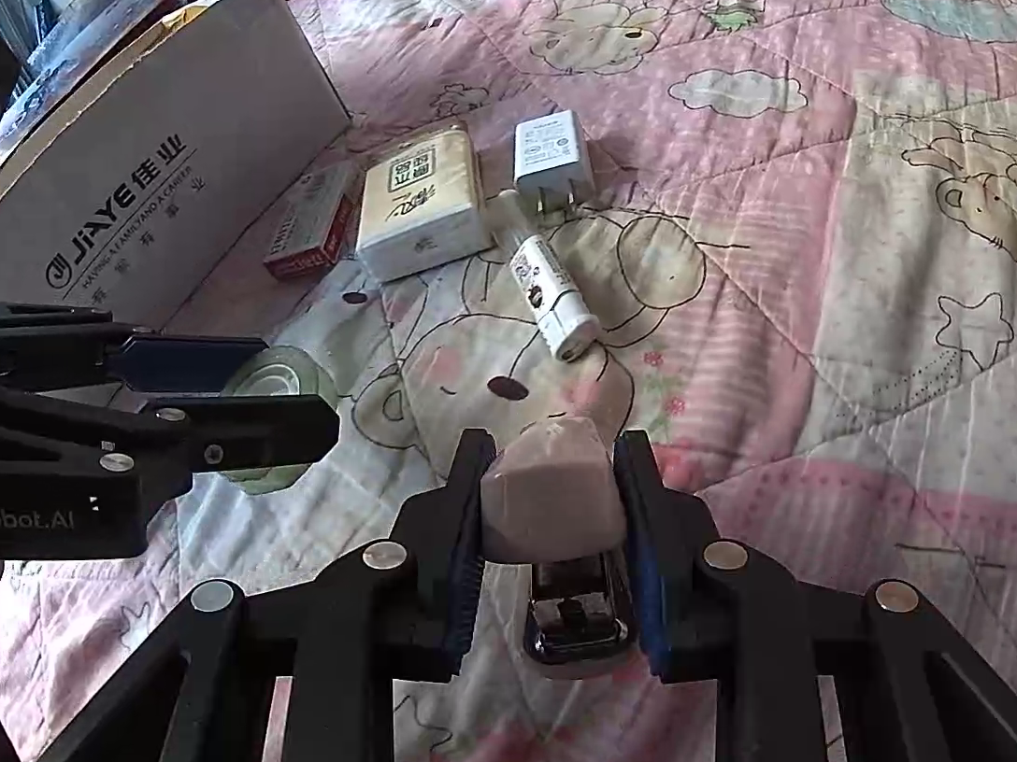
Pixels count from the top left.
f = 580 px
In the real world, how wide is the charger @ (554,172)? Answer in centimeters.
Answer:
3.1 centimeters
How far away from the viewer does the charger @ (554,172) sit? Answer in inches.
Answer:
9.1 inches
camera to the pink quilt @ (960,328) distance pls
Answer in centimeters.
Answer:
15.3 centimeters
